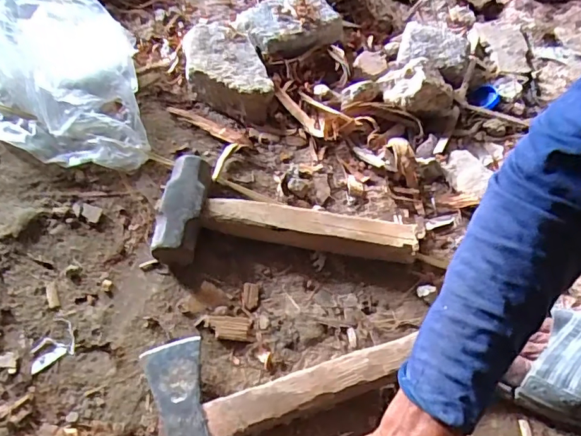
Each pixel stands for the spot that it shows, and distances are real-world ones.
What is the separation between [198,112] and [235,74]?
7.3 centimetres

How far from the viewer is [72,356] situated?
455mm

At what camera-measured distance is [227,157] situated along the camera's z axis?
1.960 ft

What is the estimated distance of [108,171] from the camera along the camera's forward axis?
57.5cm

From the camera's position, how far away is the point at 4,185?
0.55 metres

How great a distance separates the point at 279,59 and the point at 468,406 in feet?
1.72

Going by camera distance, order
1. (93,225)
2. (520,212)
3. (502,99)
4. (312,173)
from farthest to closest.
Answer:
1. (502,99)
2. (312,173)
3. (93,225)
4. (520,212)

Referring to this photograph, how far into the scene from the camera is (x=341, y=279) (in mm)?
524

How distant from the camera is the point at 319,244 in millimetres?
524

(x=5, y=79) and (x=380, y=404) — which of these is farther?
(x=5, y=79)

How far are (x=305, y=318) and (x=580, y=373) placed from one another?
9.83 inches

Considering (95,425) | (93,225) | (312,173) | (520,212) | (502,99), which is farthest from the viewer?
(502,99)

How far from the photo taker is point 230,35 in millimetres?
689

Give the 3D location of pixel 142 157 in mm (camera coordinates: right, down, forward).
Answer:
(-176, -72, 581)

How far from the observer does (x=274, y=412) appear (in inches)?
16.16

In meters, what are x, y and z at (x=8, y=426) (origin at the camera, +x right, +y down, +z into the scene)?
(-0.236, 0.175, 0.411)

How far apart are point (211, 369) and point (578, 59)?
72.3cm

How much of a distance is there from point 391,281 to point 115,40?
48.2cm

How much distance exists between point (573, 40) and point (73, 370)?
2.783 ft

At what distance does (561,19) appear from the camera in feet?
2.69

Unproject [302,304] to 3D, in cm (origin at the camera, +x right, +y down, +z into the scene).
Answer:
(1.2, 8.7, 49.7)

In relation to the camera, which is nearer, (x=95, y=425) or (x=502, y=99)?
(x=95, y=425)

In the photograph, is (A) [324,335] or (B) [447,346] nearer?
(B) [447,346]
